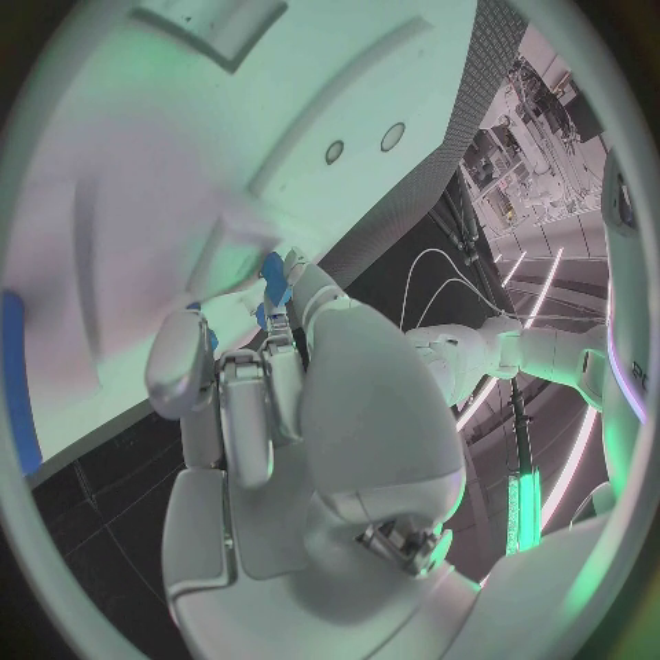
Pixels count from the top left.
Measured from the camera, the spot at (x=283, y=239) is 130 millimetres away.
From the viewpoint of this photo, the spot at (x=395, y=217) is 306 millimetres away.
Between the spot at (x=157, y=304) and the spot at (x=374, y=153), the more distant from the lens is the spot at (x=374, y=153).
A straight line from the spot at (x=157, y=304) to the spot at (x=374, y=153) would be 163 millimetres long.
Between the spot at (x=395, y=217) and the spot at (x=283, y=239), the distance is 264 millimetres.
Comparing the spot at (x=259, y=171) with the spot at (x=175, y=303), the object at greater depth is the spot at (x=175, y=303).
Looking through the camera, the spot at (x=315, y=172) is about 91 millimetres away.
